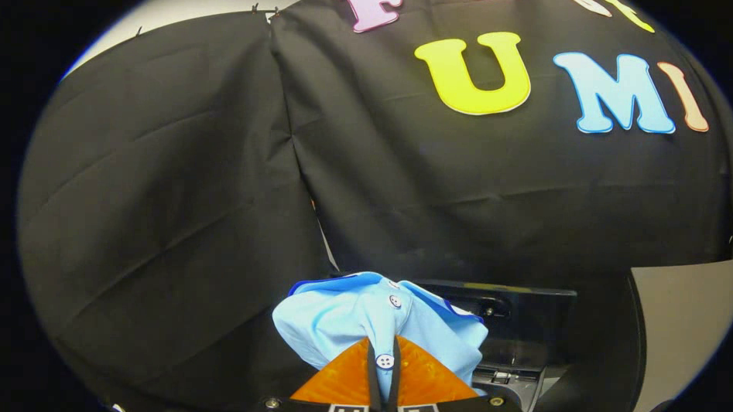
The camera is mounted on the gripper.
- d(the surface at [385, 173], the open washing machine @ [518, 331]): 62.6 cm
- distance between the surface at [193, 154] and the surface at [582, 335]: 157.4 cm
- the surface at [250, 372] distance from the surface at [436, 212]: 88.0 cm
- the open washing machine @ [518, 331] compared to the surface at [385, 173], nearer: the open washing machine @ [518, 331]
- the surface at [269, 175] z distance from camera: 74.6 cm
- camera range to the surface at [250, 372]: 60.1 cm
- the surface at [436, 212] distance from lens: 76.3 cm
